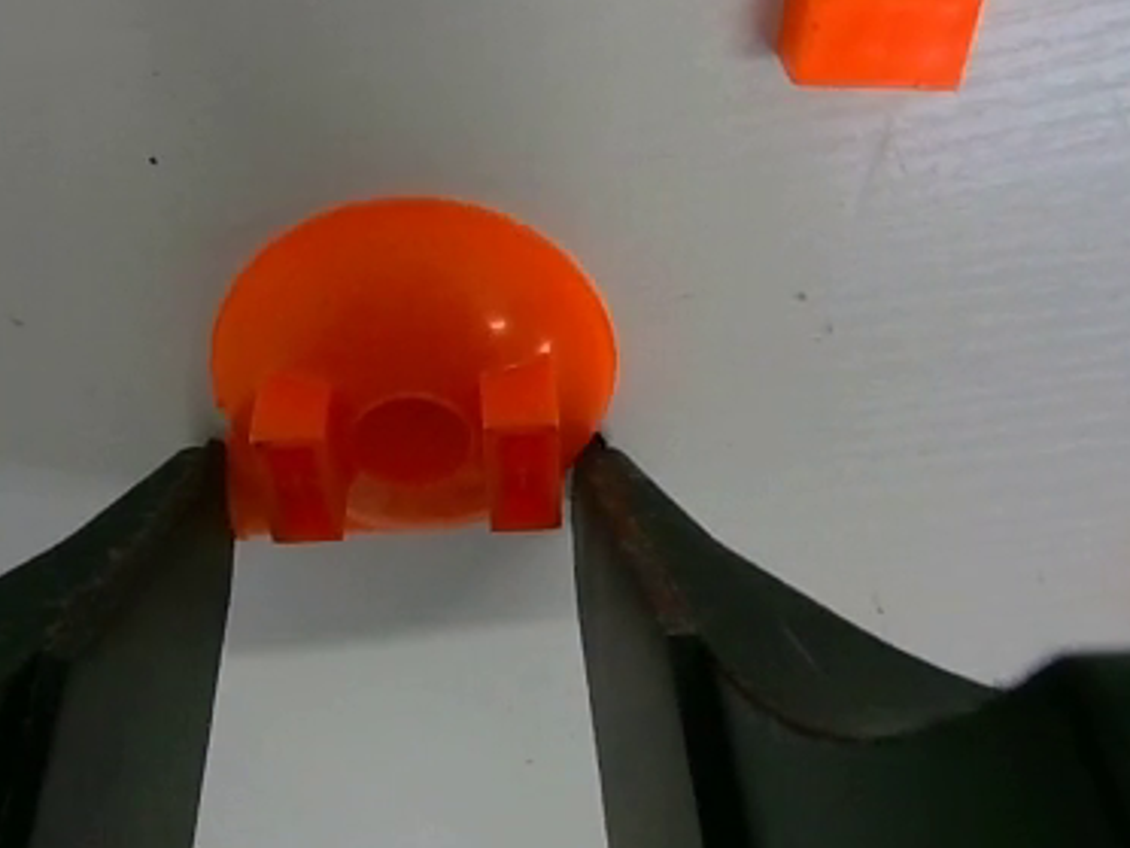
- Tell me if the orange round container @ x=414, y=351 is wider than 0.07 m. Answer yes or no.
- No.
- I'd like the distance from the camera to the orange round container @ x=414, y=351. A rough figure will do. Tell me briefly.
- Depth: 0.13 m.
